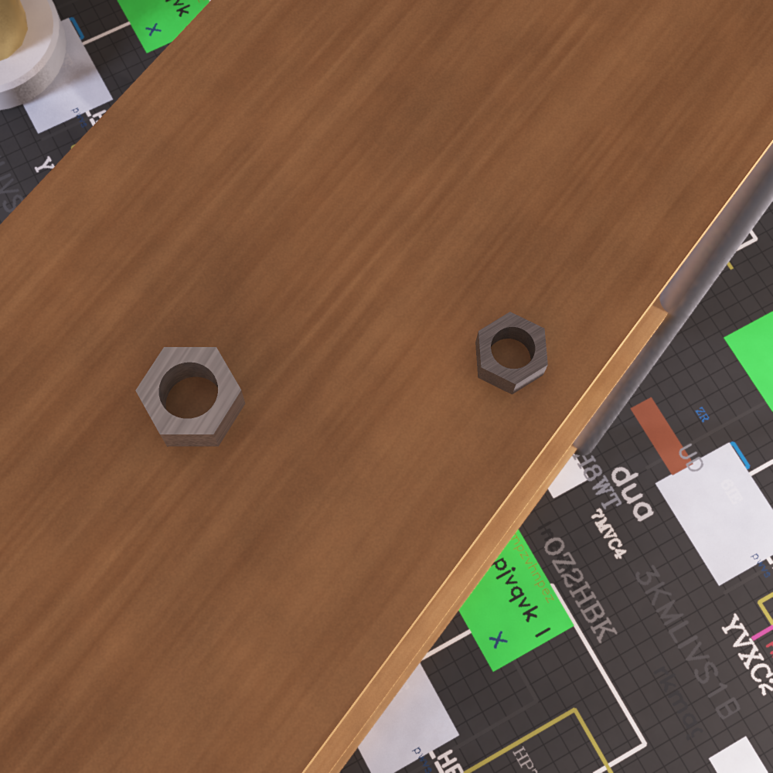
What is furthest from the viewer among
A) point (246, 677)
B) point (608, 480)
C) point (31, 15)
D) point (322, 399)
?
point (31, 15)

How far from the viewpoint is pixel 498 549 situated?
0.970 meters

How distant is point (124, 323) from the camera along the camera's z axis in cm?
37.0

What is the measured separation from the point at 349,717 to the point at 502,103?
35.6 cm

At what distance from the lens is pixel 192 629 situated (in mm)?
344

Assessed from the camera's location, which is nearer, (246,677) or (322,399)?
(246,677)

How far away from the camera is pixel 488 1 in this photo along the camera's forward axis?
0.406m

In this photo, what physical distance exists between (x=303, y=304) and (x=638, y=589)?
26.34 inches

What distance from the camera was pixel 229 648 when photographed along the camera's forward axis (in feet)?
1.125

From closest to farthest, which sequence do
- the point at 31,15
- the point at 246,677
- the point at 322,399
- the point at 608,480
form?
the point at 246,677
the point at 322,399
the point at 608,480
the point at 31,15

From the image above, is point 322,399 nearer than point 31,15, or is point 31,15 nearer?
point 322,399

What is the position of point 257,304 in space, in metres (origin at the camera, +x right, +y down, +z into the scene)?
(-0.039, -0.024, 0.373)

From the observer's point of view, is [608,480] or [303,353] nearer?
[303,353]

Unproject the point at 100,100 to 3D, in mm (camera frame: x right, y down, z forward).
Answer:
(-250, -250, 1095)

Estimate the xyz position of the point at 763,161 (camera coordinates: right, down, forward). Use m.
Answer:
(0.161, -0.096, 0.533)

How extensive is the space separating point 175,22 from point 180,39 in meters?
0.762

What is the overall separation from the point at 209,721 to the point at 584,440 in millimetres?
664

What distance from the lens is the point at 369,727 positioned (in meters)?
0.928

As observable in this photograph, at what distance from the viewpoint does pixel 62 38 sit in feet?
3.581

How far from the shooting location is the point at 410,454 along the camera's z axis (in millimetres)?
360

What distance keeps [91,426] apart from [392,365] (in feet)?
0.292

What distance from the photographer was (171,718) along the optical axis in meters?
0.337
